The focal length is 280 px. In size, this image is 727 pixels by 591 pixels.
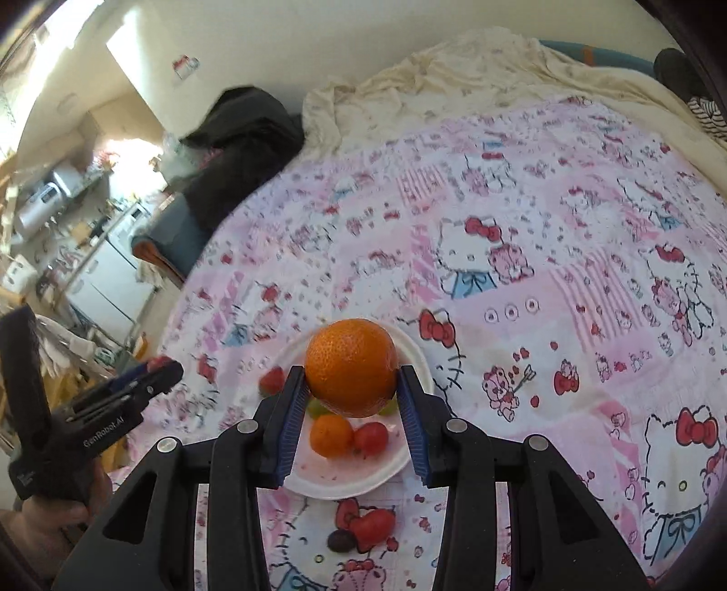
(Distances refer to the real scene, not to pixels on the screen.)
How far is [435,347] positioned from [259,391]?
0.706ft

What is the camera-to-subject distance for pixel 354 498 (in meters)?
0.207

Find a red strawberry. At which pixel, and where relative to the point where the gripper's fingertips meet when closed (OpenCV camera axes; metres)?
[372,527], offset (0.015, 0.142, 0.039)

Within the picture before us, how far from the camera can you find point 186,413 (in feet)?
1.137

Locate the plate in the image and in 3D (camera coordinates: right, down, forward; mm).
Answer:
(379,471), at (23, 145, 208)

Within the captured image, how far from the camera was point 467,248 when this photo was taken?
1.049 feet

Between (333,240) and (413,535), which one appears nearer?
(413,535)

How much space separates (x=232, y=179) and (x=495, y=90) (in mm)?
991

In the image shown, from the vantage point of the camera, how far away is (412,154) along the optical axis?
54.7 cm

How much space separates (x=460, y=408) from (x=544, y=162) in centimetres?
42.5

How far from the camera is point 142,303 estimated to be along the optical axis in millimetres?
2155

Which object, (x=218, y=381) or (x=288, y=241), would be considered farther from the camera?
(x=288, y=241)

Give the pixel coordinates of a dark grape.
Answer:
(341, 541)

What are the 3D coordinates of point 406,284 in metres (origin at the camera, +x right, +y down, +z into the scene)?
(0.064, -0.021, 0.329)

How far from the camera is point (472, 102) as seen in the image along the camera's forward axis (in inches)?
27.99

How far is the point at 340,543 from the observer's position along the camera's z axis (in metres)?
0.172

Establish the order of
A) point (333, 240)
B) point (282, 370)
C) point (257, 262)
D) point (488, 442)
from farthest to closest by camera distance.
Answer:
point (257, 262)
point (333, 240)
point (282, 370)
point (488, 442)

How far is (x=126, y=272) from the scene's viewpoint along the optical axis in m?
2.006

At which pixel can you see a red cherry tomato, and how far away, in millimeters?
(370,438), 226 millimeters

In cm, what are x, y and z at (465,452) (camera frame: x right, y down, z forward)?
(3.1, 4.1, 6.4)

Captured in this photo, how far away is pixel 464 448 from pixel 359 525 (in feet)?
0.593
